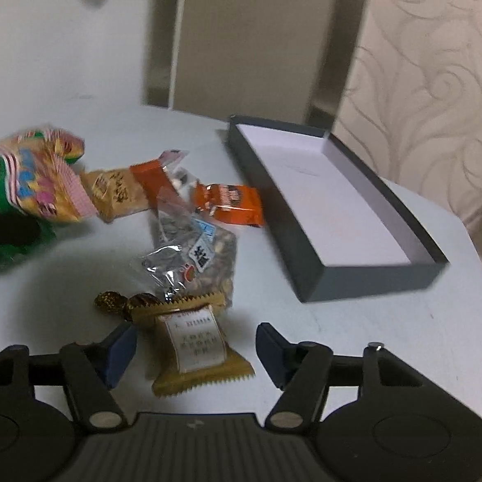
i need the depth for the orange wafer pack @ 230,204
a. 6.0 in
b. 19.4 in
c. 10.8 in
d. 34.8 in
c.
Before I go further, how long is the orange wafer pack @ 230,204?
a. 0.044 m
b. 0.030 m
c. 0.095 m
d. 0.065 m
d.
